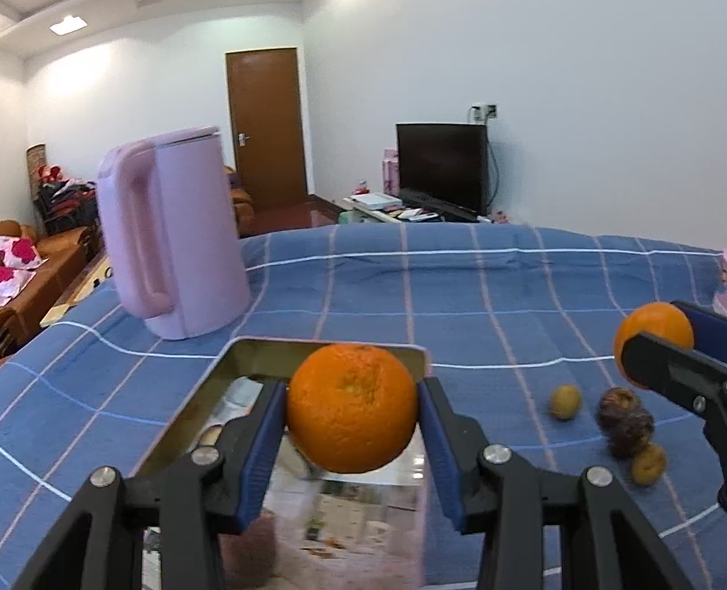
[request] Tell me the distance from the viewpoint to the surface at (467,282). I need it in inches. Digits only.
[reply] 15.8
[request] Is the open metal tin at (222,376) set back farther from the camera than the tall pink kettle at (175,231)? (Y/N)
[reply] N.
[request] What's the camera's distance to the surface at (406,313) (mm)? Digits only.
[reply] 377
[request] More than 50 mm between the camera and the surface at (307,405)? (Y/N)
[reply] Y.
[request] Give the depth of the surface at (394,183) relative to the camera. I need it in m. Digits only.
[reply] 2.329
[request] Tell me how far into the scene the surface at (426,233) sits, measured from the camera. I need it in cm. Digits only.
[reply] 43.7
